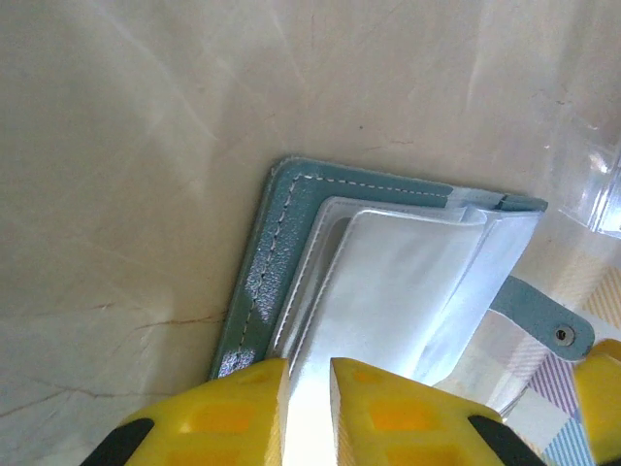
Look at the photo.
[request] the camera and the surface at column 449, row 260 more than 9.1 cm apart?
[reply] Yes.
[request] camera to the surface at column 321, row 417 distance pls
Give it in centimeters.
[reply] Roughly 12.0 cm.
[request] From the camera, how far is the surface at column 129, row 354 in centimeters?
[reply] Roughly 7.0 cm.
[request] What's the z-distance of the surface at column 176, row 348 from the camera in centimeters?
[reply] Roughly 7.6 cm.
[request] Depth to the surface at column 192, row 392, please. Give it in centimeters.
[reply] Roughly 7.2 cm.
